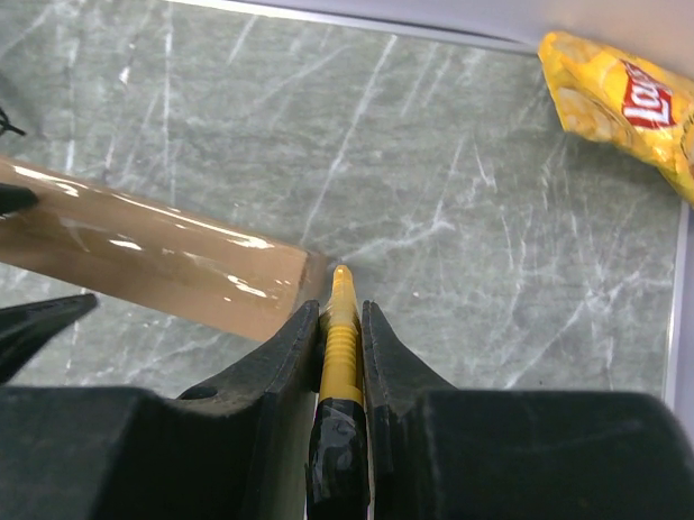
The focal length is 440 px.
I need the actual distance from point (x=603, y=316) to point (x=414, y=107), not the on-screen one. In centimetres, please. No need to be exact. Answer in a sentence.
It comes to 29 centimetres.
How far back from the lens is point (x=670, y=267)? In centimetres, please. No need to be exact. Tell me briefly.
45 centimetres.
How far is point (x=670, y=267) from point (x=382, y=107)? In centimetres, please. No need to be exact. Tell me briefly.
Somewhere around 35 centimetres.
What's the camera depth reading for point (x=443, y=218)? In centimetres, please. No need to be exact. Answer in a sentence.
It's roughly 45 centimetres from the lens.
